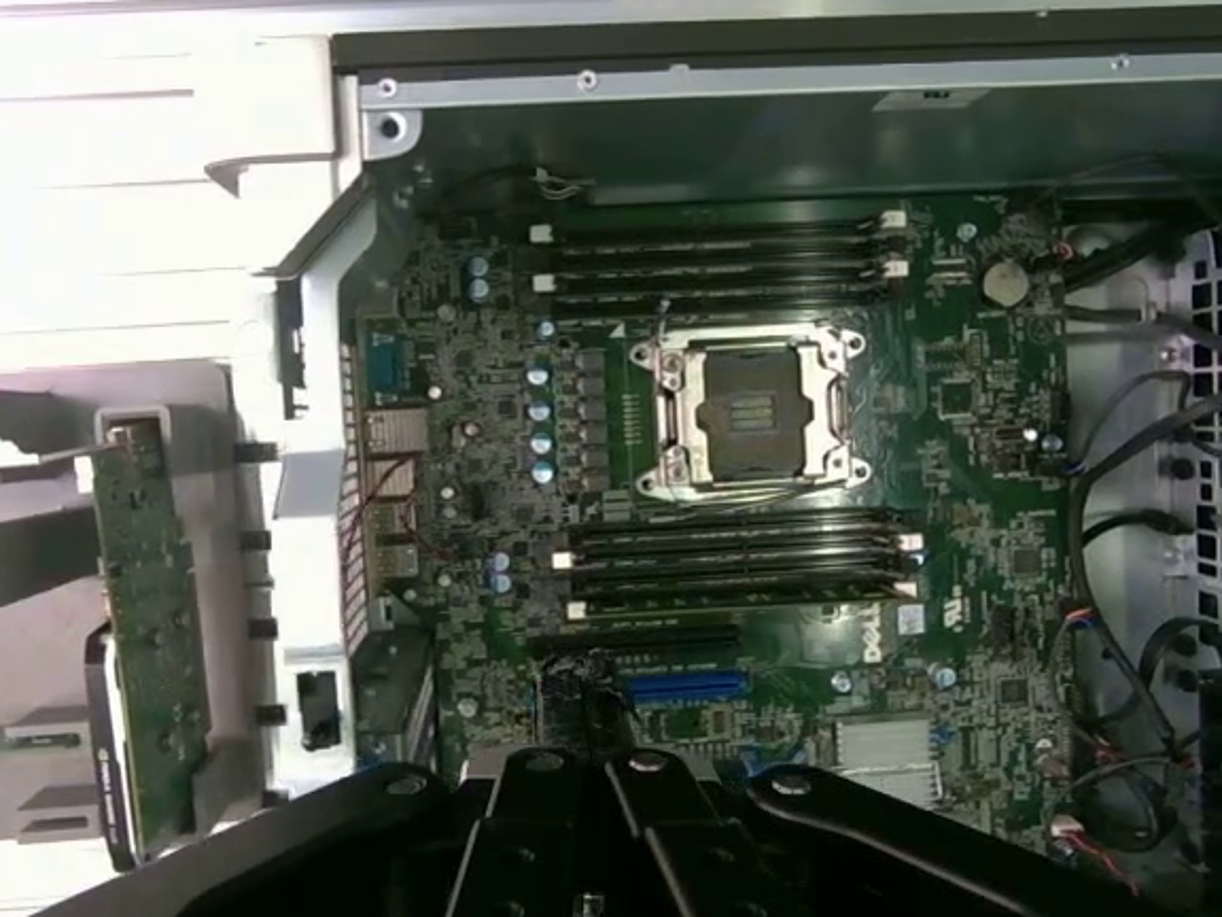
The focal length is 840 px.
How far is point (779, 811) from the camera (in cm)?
9.7
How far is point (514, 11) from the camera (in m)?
0.371
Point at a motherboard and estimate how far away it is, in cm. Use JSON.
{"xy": [739, 448], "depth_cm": 36.2}
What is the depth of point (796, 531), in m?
0.365
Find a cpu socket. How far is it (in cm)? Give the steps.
Location: (752, 400)
Endpoints: (657, 417), (845, 407)
Size in the image = √((845 − 657)² + (417 − 407)²) = 188 px
Actual size ≈ 8.3 cm
Distance = focal length × actual size ÷ size in the image = 840 × 8.3 ÷ 188 = 37.1 cm
